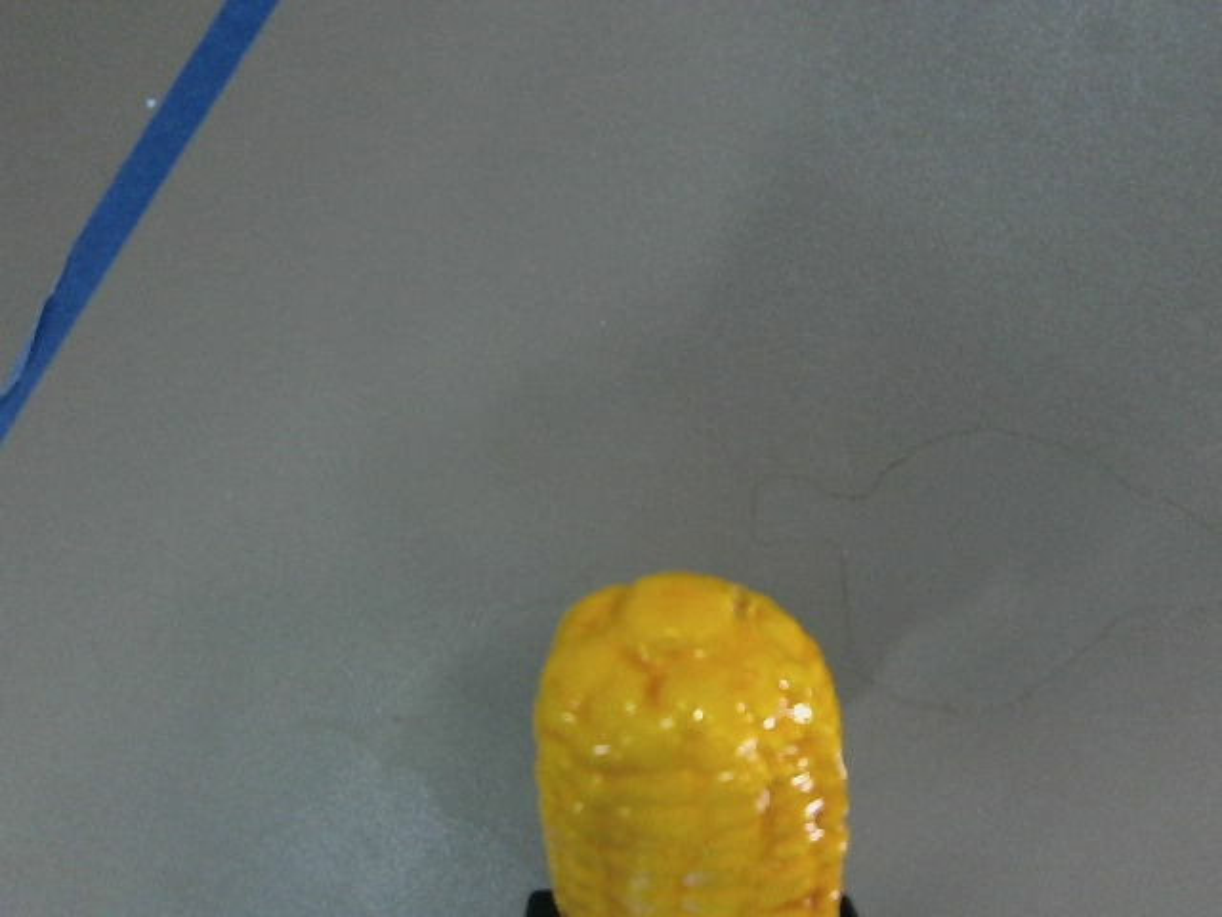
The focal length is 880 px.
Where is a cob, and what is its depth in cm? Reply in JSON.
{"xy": [694, 791], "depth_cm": 12.4}
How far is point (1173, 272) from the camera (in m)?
0.181
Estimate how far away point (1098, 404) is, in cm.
18.7
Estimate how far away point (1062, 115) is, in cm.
17.8
